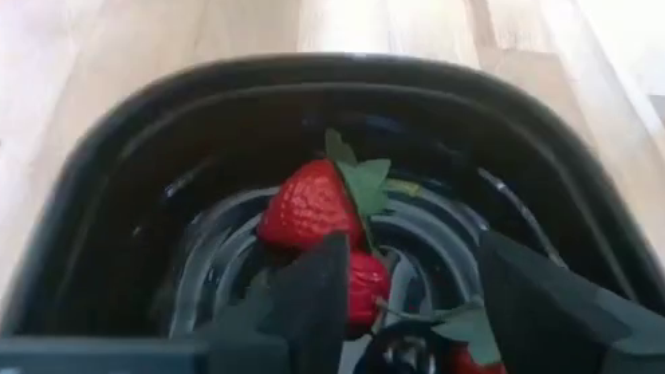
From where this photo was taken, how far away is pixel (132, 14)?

Around 21.4 cm.

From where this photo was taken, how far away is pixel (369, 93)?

Around 13.7 cm.

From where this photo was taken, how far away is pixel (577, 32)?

Around 24.8 cm.

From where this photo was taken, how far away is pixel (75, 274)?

Around 10.2 cm.

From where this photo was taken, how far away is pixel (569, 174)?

Around 12.9 cm.

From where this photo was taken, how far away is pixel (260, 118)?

Around 14.1 cm.

